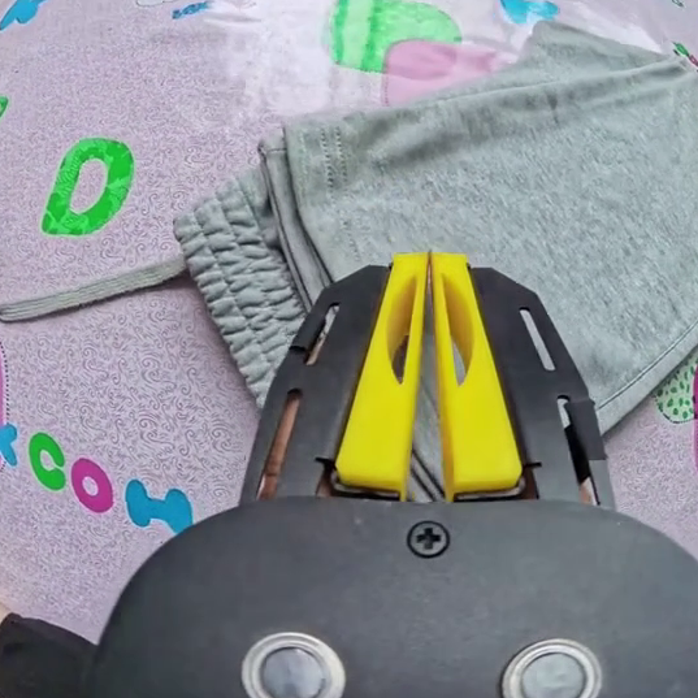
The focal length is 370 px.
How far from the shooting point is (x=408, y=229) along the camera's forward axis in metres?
0.183

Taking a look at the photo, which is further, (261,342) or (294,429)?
(261,342)

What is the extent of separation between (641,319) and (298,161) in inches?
8.96

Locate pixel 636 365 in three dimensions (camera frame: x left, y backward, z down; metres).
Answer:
(-0.171, -0.179, 0.019)

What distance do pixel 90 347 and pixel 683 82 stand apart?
59.5cm

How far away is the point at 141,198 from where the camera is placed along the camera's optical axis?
0.686 feet

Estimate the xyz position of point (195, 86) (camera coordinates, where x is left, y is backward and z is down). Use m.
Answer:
(0.125, -0.216, -0.185)

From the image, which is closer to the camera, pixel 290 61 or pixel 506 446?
pixel 506 446

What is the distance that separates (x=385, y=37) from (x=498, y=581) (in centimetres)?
33.6

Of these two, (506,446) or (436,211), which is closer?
(506,446)

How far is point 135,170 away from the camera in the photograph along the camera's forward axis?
210 mm

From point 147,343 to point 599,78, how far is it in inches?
15.66

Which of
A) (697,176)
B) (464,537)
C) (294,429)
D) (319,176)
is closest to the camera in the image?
(464,537)

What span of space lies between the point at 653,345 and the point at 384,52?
0.294m

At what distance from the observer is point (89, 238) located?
0.684 feet

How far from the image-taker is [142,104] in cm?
21.5

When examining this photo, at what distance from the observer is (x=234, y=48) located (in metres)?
0.219

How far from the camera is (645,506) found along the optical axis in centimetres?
20.3

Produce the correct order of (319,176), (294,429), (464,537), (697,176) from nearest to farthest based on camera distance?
1. (464,537)
2. (294,429)
3. (319,176)
4. (697,176)

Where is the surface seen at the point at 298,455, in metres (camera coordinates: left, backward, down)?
(0.010, -0.073, 0.021)

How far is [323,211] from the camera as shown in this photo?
6.76 inches

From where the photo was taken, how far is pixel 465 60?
0.736 ft

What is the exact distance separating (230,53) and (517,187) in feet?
0.800
